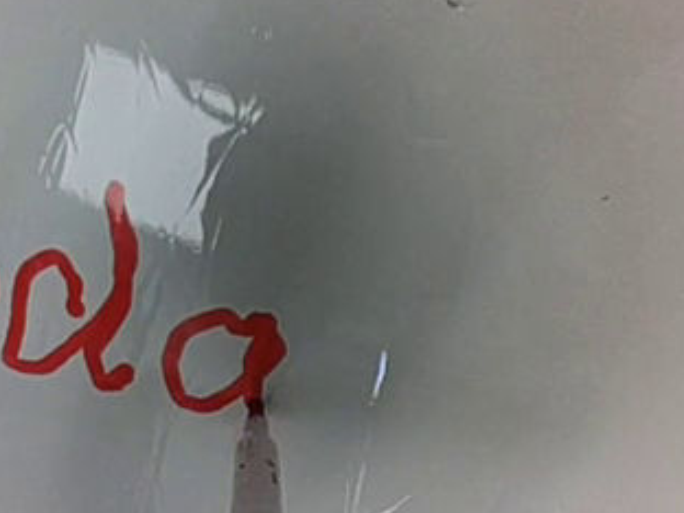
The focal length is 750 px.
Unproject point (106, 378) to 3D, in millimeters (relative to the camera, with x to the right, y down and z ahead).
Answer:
(-49, 26, 152)

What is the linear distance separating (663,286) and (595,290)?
0.015 metres

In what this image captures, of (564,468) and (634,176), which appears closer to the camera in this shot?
(634,176)

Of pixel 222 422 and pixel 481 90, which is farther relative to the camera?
pixel 222 422

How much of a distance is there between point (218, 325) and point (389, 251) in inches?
1.45

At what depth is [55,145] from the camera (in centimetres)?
13.6

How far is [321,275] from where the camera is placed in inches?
5.67

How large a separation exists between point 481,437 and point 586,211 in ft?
0.171

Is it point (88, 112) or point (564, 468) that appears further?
point (564, 468)

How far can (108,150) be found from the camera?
136mm

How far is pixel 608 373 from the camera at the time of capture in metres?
0.151

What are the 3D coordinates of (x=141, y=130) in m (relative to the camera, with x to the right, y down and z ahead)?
(-0.037, -0.024, 0.135)

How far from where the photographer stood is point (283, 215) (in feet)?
0.461

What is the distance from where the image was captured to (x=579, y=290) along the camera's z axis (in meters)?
0.145

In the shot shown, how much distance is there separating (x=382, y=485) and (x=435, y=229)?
0.059 meters

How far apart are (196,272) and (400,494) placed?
66mm

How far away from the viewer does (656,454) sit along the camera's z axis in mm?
158

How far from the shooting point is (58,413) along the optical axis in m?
0.155

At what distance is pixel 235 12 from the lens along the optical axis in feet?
0.419

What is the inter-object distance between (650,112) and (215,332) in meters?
0.095

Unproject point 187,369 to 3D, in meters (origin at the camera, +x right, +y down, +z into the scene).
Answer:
(-0.032, 0.023, 0.151)
